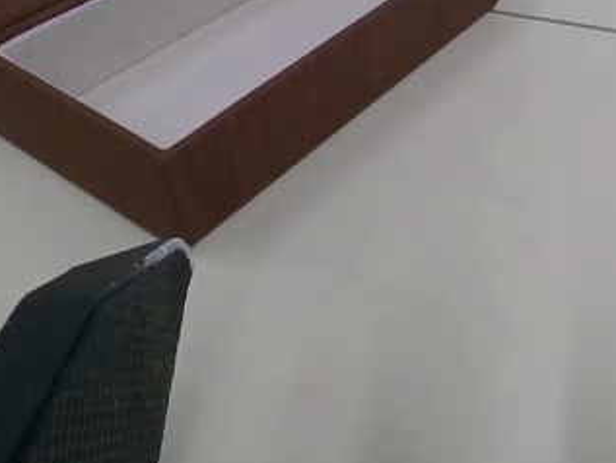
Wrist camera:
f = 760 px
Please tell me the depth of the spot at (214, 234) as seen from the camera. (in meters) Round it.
It's 0.18 meters away.
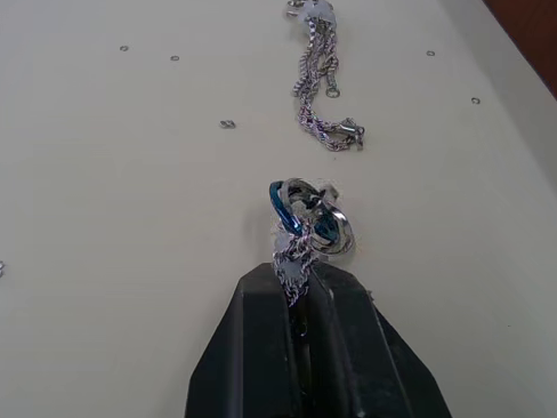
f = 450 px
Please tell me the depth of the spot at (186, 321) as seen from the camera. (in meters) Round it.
It's 0.09 meters away.
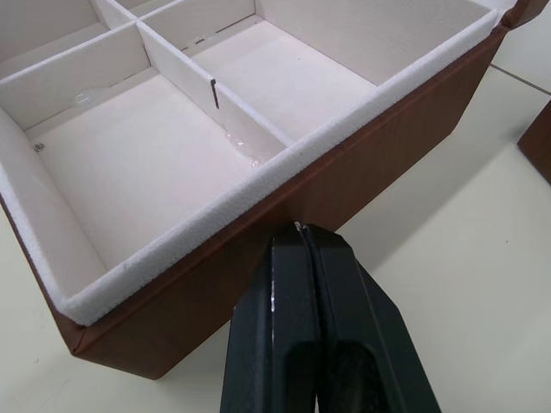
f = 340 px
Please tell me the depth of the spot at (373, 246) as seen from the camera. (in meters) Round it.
It's 0.13 meters away.
